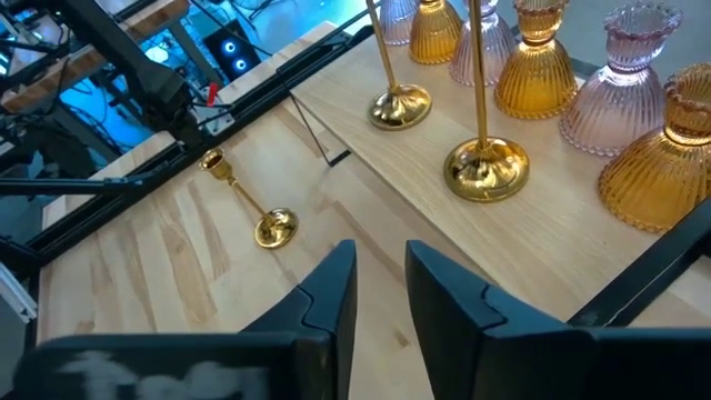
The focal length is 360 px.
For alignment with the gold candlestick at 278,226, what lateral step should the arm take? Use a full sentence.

To be in line with the gold candlestick at 278,226, the fingertips should slide 12.0 centimeters left.

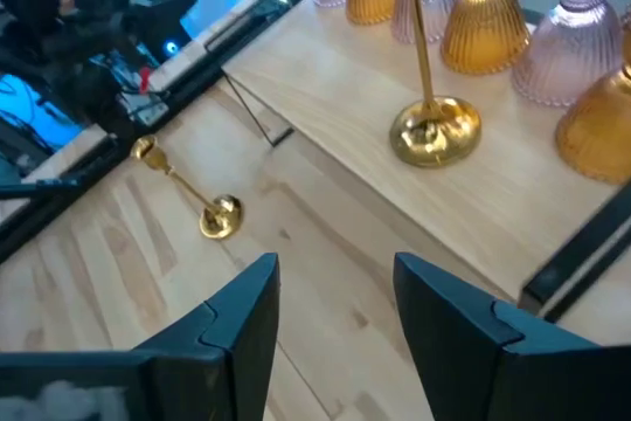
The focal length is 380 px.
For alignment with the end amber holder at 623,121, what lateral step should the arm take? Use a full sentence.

To be in line with the end amber holder at 623,121, the fingertips should slide 16.5 centimeters right.

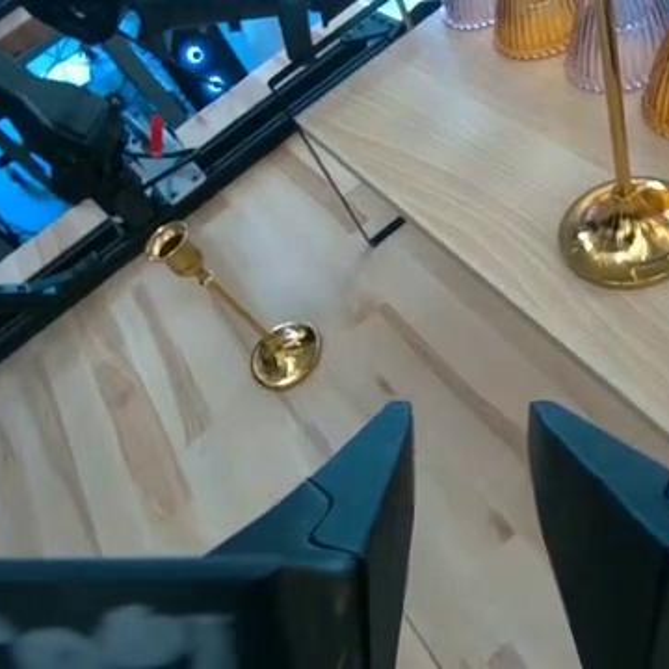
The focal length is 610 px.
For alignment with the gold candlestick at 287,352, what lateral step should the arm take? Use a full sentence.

To be in line with the gold candlestick at 287,352, the fingertips should slide 13.0 centimeters left.

